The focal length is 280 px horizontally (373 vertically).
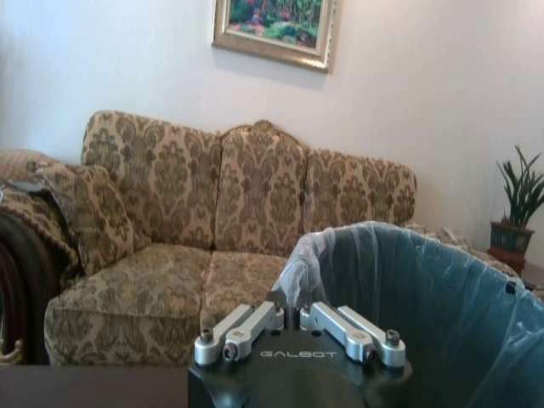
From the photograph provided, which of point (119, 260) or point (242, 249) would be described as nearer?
point (119, 260)

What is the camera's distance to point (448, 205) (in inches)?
89.06

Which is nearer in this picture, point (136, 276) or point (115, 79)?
point (136, 276)

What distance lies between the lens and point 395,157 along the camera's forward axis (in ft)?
7.070

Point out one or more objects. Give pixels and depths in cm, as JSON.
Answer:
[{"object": "bin", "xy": [424, 290], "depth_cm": 25.9}]

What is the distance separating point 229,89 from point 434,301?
1.852 metres

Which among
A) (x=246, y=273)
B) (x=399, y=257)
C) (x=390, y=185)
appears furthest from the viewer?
(x=390, y=185)

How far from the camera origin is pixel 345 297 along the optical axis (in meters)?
0.259

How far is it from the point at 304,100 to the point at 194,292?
1.321m

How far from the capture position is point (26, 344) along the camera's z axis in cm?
101.7

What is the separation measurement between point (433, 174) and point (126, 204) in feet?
7.282

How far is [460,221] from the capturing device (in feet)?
7.533

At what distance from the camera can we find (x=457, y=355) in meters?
0.246

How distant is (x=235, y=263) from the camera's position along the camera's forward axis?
1445 millimetres

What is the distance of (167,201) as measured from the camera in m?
1.582

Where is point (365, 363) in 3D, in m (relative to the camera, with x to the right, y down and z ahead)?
(0.045, 0.058, 0.134)

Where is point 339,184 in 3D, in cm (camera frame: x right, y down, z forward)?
(41.1, -10.1, 175.7)

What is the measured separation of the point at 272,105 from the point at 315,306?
1.891 m
